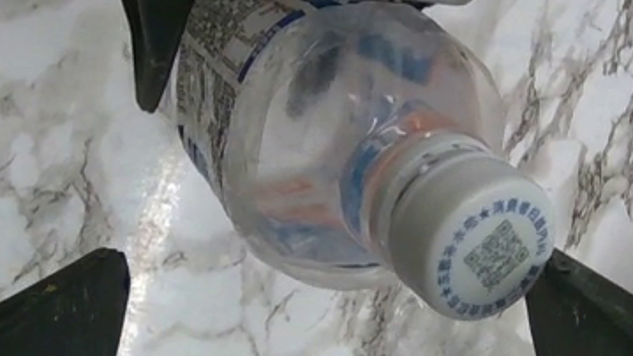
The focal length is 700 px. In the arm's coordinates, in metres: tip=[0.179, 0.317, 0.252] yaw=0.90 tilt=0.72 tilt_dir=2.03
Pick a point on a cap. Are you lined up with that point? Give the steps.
Cap: pixel (469, 238)
Spot straight below the gripper: (318, 258)
Gap right in the image ~ 0.016 m
Gap up in the image ~ 0.014 m
Image right, in the arm's axes = (cos(yaw), sin(yaw)) = (cos(0.90), sin(0.90)) = (0.622, 0.783)
Image up, in the arm's axes = (-sin(yaw), cos(yaw)) = (-0.783, 0.622)
Move = gap right * image right + gap up * image up = 0.016 * (0.622, 0.783) + 0.014 * (-0.783, 0.622) = (-0.001, 0.021) m
Goal = tip + move = (0.179, 0.317) + (-0.001, 0.021) = (0.178, 0.338) m
Length of the move = sqrt((-0.001)**2 + 0.021**2) = 0.021 m
Lined up (within 0.02 m)? 0.021 >= 0.02, so no
